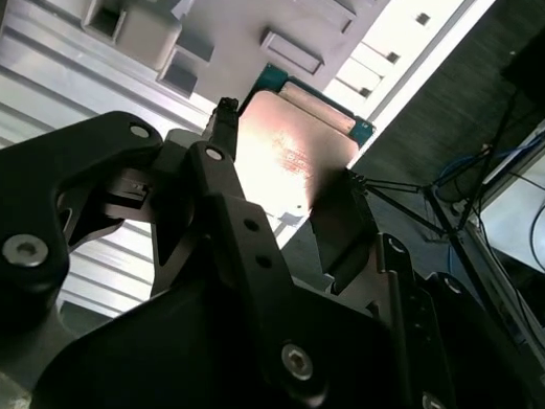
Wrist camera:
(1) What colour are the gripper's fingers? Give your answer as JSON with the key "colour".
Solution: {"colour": "black"}
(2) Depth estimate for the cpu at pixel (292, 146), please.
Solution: 144 millimeters
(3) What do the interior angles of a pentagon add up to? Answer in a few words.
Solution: 540 degrees
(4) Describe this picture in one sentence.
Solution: A black robotic gripper is at a flat, shiny metal-topped piece with a green edge, above a pale ridged tray, with a dark floor and cables off to the right.
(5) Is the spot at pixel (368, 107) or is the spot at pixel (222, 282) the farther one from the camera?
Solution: The spot at pixel (368, 107)
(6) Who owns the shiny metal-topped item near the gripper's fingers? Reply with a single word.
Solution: Unknown
